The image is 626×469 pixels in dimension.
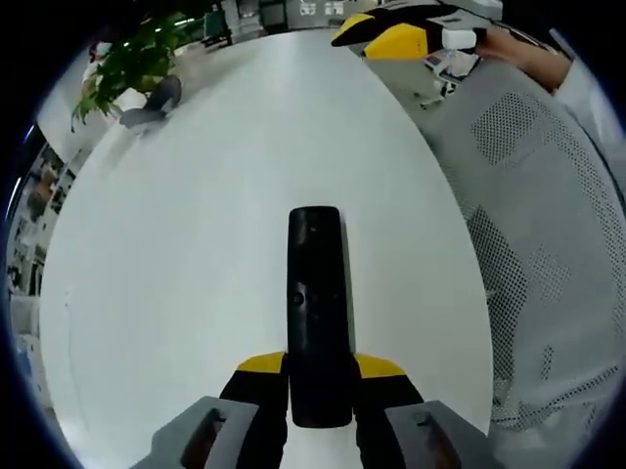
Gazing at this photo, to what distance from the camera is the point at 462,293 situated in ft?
0.445

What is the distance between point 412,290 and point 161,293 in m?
0.214

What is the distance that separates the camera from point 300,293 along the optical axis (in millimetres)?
118

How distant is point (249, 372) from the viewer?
81 mm

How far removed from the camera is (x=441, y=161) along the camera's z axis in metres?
0.207

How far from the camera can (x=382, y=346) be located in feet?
0.417

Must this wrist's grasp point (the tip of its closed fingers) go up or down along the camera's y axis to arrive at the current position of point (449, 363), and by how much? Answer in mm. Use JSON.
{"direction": "down", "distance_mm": 35}

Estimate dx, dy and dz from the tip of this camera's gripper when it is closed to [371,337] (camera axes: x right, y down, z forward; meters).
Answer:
(0.035, 0.009, 0.006)

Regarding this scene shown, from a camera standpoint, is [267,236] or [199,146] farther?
[199,146]

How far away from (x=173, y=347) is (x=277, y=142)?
230mm

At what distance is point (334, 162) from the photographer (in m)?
0.188

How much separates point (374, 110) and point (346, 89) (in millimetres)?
81

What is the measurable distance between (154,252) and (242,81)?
1.263ft

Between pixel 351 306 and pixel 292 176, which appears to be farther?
pixel 292 176

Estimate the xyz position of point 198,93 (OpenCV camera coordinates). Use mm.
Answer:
(-292, -369, 310)

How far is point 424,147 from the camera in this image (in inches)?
7.72

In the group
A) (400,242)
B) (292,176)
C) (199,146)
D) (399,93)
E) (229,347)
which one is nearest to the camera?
(229,347)

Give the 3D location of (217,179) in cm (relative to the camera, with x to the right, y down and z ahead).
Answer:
(-11.1, -7.5, 18.8)

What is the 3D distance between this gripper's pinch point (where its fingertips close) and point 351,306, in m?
0.029

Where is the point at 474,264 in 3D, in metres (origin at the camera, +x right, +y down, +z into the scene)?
(0.131, 0.012, 0.144)

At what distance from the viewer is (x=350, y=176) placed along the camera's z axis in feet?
0.592

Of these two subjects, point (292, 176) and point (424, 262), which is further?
point (292, 176)

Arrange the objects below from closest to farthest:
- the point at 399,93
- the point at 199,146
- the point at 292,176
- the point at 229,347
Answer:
the point at 229,347 < the point at 292,176 < the point at 199,146 < the point at 399,93

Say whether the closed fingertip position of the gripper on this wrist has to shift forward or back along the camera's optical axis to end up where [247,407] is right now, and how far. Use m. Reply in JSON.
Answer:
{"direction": "back", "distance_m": 0.069}

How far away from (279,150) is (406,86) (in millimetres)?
2180

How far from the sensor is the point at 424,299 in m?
0.137

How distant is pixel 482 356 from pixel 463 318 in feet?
0.137
